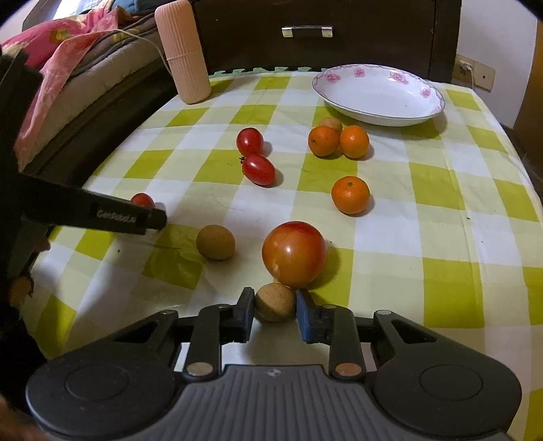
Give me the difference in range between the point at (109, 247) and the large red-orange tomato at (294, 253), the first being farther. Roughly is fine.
Approx. 6 centimeters.
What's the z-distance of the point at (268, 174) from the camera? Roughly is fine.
Approx. 23 centimeters.
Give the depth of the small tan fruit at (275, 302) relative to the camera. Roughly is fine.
Approx. 14 centimeters.
